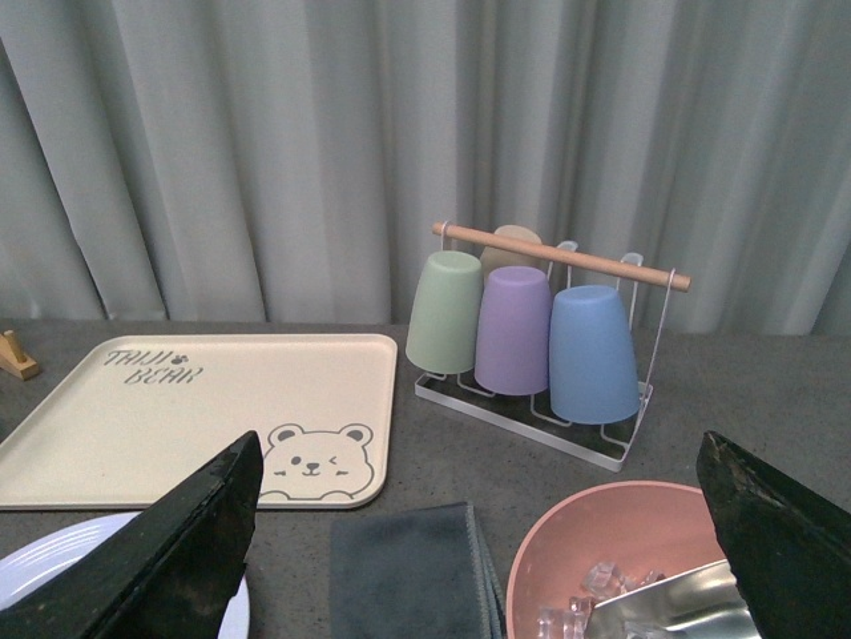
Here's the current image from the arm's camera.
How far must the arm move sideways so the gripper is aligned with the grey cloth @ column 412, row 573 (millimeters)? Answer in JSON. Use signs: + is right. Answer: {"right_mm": -19}
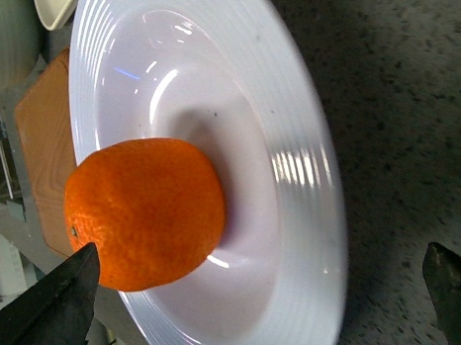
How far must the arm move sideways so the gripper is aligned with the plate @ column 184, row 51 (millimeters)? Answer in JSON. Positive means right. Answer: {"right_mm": -25}
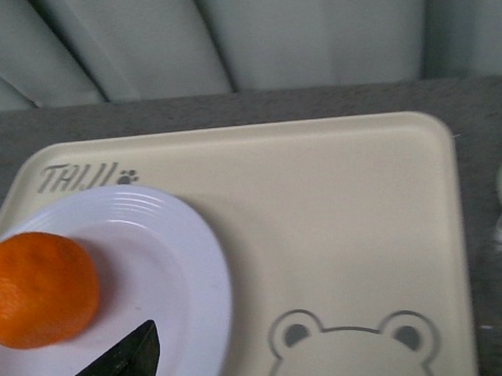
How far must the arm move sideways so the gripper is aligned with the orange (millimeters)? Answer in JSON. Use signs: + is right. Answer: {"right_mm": -162}
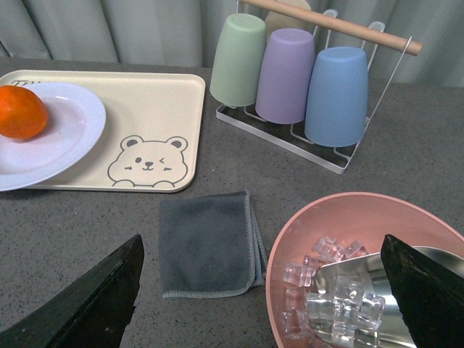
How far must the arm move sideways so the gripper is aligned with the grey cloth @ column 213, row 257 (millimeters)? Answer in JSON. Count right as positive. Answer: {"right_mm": -31}
